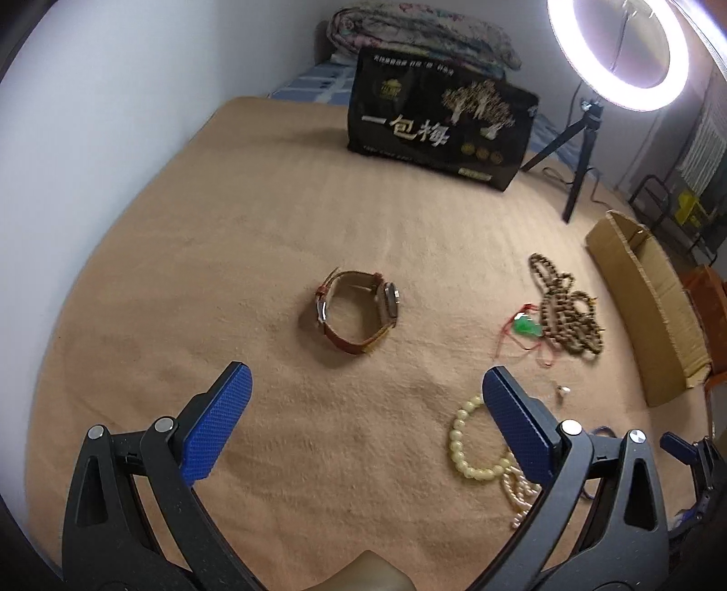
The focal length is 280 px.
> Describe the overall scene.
A tan tabletop holds a few small accessories, including a loop with a brown band near the middle and strings of beads toward the right. A black box with white Chinese characters and an open cardboard box sit around the edges, with a lit lamp on a tripod behind. Dark gripper fingers with blue pads reach in from the bottom.
> How broad is the watch located at (359,312)? Tell me briefly.
That'd be about 59 millimeters.
> Where along the depth axis is the watch located at (359,312), counting from the camera? Tell me briefly.
The watch located at (359,312) sits about 205 millimeters away.
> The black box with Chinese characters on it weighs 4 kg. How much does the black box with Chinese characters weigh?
It weighs 4 kg.
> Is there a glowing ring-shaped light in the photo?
Yes, a bright ring light is at the top right.
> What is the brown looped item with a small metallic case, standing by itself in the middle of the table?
It is a wristwatch with a brown strap.
